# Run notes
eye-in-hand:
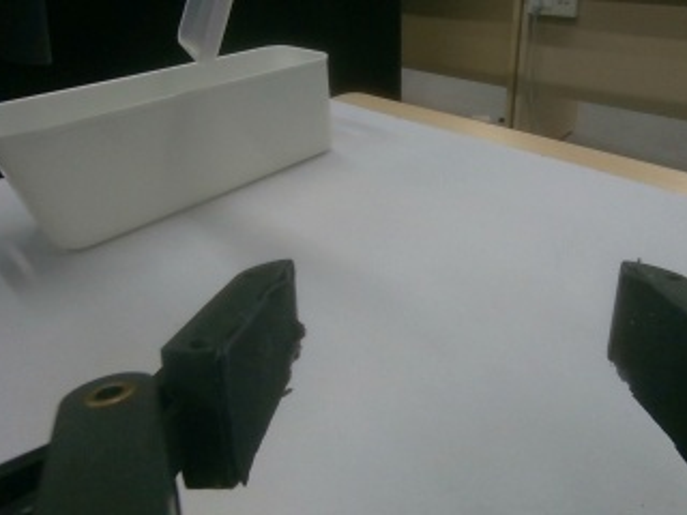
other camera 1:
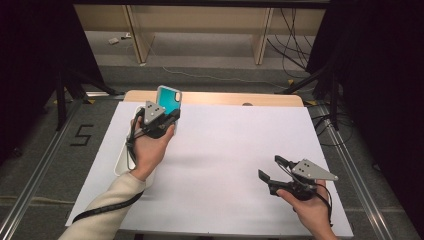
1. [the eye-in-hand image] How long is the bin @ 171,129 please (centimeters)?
25.6 cm
